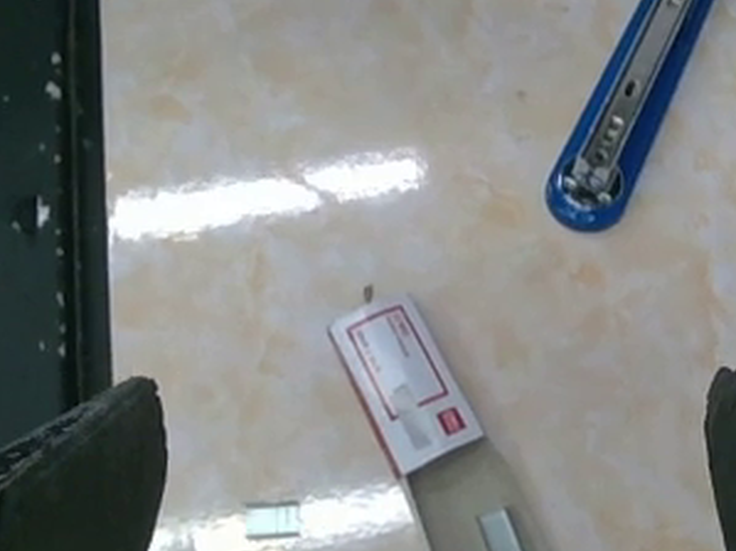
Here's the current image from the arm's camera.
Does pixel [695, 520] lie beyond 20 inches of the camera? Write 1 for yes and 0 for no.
0

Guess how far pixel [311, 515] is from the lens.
39.2 centimeters

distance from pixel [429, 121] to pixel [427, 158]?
1.9 centimeters

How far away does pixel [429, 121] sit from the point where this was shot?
45.1 centimeters

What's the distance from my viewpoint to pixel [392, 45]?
46.8 centimeters

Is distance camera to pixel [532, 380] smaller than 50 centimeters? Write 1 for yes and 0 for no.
1

